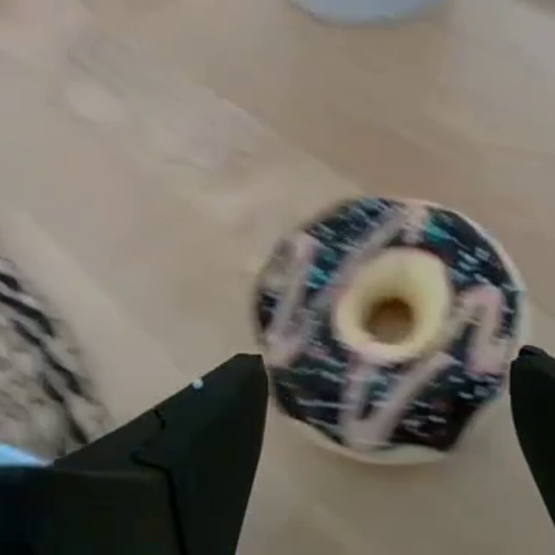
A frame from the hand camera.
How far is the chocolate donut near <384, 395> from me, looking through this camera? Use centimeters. 13.1cm
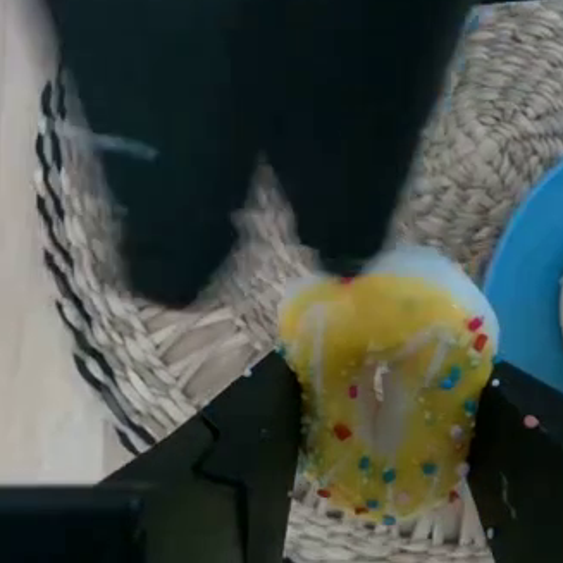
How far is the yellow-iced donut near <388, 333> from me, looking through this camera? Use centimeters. 8.5cm
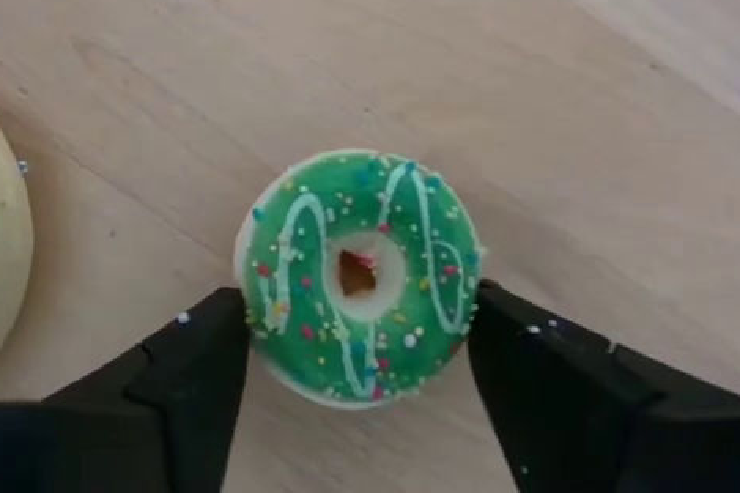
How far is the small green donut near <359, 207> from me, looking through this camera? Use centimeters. 9.2cm
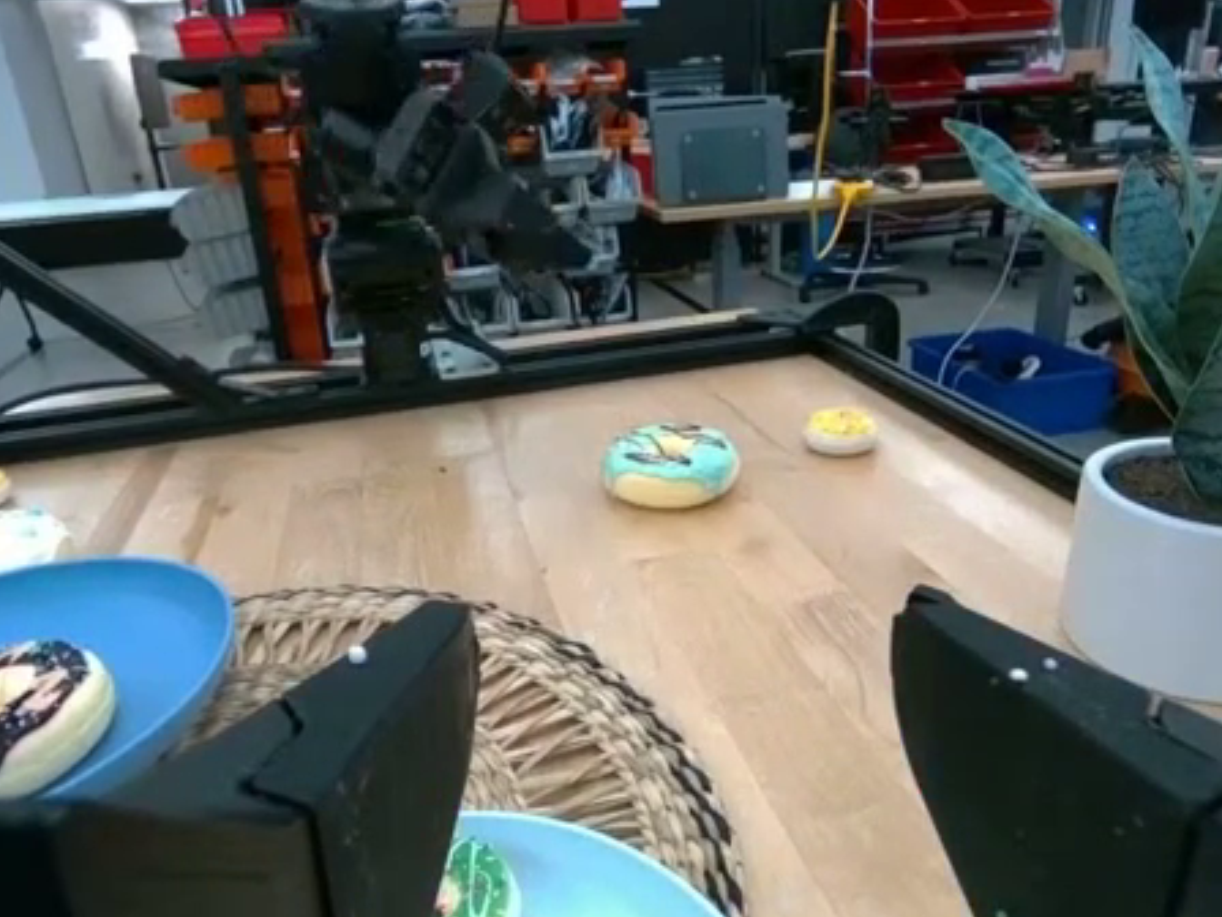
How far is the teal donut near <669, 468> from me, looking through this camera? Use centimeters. 51.7cm
